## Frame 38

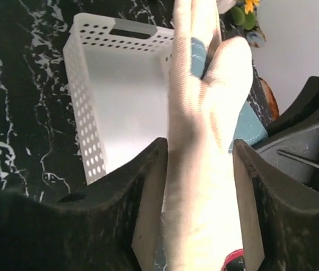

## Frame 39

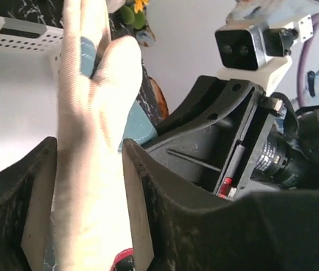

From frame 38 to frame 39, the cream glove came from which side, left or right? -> right
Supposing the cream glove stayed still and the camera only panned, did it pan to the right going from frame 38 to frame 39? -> yes
